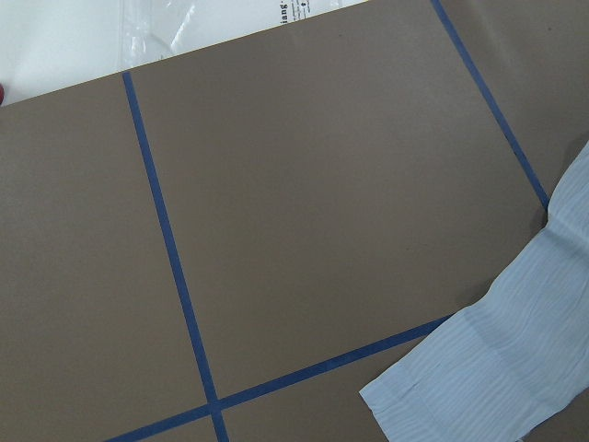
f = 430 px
Query: Compare the depth of the spot at pixel (281, 76) and the spot at pixel (349, 348); which is closer to the camera?
A) the spot at pixel (349, 348)
B) the spot at pixel (281, 76)
Result: A
Query: Give me the range from the camera to the spot at pixel (436, 38).
A) 5.234 meters
B) 2.443 meters
C) 0.532 meters
D) 1.140 meters
Result: C
Query: Give the depth of the spot at pixel (111, 368) relative to the camera.
A) 0.913 meters
B) 0.620 meters
C) 0.422 meters
Result: C
Query: quick q: the spot at pixel (362, 406) under 0.2 meters from the cam?
A) Yes
B) No
Result: B
